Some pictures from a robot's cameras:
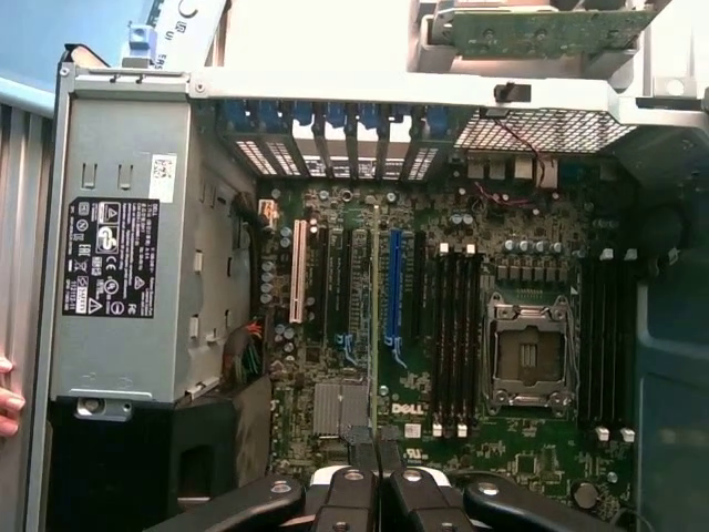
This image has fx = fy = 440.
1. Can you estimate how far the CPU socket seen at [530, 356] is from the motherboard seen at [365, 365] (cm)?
14.0
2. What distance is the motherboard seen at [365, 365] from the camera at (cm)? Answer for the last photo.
37.1
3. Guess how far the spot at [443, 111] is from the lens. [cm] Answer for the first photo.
25.6
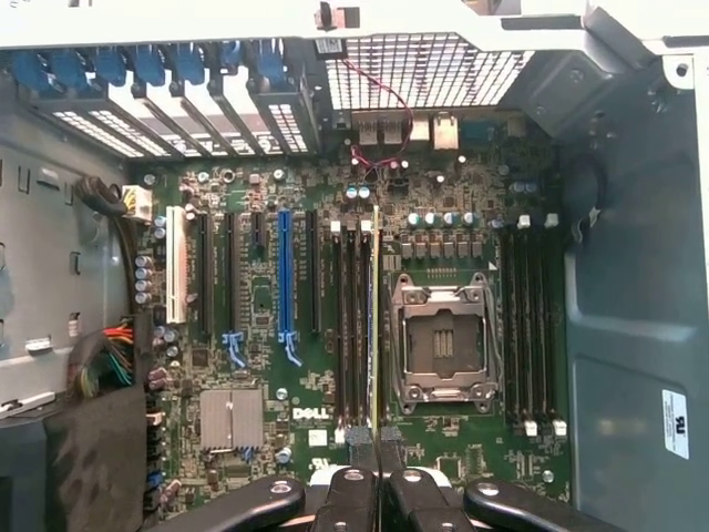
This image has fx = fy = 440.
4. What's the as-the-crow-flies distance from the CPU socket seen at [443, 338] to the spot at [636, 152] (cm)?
16.8
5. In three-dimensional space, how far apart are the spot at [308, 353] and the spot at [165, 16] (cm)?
22.6
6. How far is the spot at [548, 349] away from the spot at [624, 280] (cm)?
8.5
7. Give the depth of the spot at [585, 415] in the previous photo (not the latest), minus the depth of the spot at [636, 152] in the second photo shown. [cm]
12.7
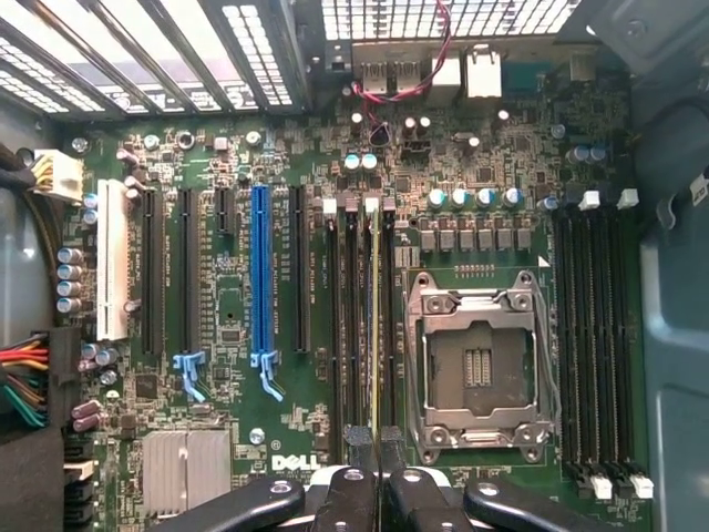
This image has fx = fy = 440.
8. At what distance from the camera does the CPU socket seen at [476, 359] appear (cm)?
23.5
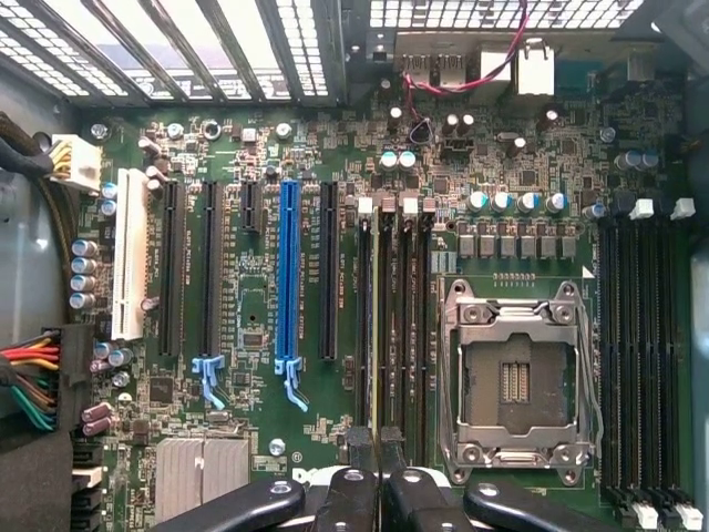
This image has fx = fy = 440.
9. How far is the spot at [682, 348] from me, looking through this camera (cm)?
22.1
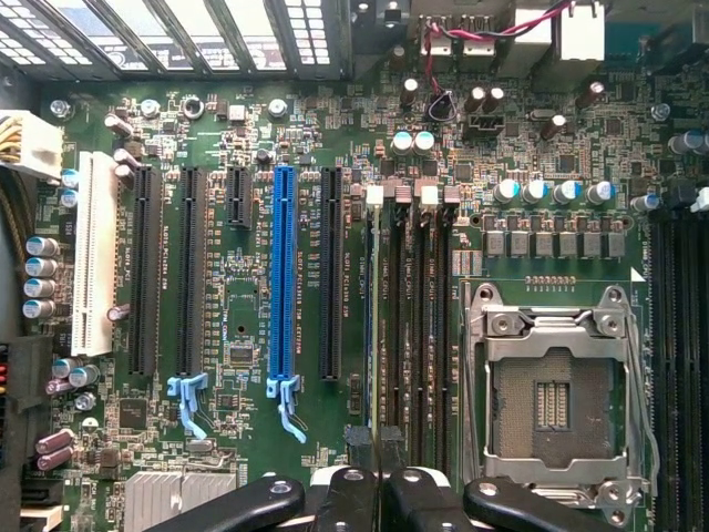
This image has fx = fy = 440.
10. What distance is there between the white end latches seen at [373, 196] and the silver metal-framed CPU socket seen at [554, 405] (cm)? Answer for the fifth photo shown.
11.7
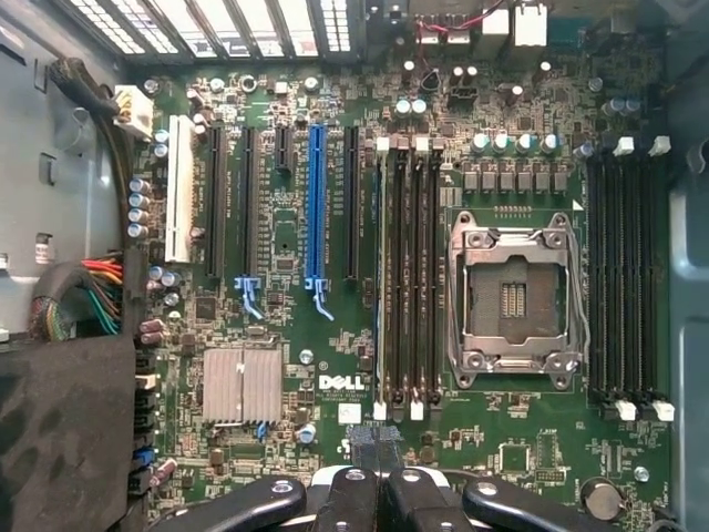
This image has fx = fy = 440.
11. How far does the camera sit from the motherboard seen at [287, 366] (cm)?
25.9
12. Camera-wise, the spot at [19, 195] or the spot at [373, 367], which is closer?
spot at [19, 195]
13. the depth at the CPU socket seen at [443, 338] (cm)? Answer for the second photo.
32.2
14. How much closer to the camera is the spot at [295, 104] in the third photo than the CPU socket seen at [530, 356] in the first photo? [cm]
13.3
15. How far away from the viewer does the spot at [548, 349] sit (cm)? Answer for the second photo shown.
32.0
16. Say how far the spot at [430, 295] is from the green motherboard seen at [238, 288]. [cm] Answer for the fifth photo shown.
8.4
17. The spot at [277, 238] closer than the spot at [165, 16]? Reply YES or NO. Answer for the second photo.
NO
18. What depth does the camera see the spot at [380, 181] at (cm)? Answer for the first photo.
38.0
